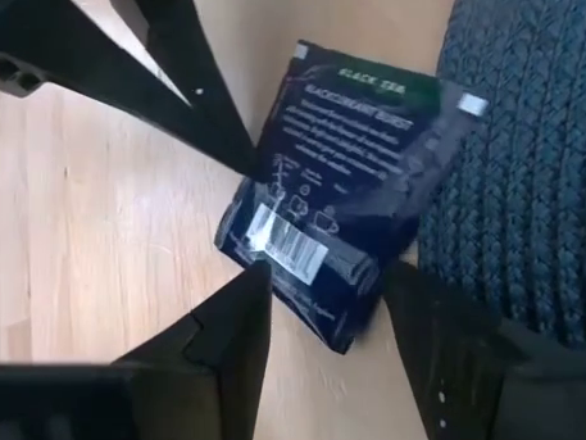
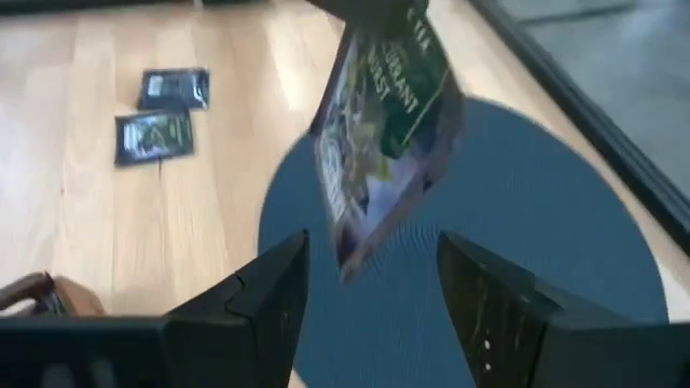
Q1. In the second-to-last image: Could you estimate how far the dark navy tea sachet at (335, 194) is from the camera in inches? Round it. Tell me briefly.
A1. I'd say 5 inches.

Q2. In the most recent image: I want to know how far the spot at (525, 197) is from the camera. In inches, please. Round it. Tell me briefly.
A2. Estimated at 14 inches.

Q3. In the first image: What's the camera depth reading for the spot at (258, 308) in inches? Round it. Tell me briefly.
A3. It's 3 inches away.

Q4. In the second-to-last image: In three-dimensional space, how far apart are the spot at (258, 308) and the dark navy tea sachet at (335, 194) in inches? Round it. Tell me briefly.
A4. Close to 2 inches.

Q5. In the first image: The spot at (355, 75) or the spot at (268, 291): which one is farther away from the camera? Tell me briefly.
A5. That's the spot at (355, 75).

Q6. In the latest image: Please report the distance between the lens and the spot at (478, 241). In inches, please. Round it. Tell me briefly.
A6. Roughly 13 inches.

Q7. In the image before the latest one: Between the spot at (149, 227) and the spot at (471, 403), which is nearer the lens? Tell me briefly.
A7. The spot at (471, 403), I think.

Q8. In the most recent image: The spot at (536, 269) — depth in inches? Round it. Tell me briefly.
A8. Maybe 13 inches.

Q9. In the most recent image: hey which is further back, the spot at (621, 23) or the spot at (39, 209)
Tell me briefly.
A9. The more distant is the spot at (621, 23).

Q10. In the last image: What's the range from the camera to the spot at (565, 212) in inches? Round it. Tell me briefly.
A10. I'd estimate 14 inches.

